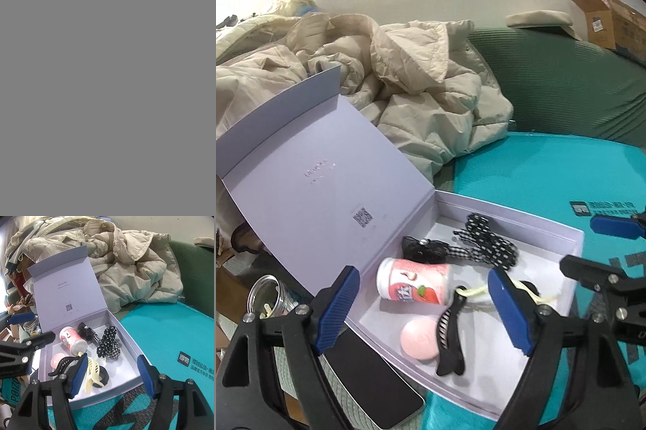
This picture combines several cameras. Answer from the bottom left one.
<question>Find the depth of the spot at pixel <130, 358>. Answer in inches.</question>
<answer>8.8in</answer>
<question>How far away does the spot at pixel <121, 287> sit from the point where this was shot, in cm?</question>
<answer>34.9cm</answer>
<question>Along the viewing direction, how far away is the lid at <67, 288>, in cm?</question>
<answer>29.8cm</answer>
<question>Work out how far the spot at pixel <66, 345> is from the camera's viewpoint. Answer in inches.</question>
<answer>9.8in</answer>
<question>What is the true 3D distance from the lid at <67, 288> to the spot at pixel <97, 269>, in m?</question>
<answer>0.146m</answer>
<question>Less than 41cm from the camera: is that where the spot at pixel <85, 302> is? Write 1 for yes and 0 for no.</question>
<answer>1</answer>
